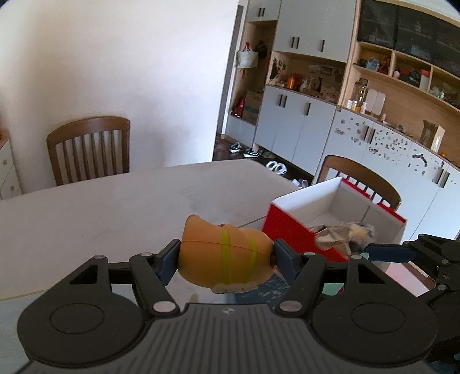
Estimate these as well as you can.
Operator: Does the orange toy duck measure wider than 10 cm across?
Robot: no
Operator: Depth estimate for the orange toy duck, please. Use centimetres. Number only.
Robot: 12.0
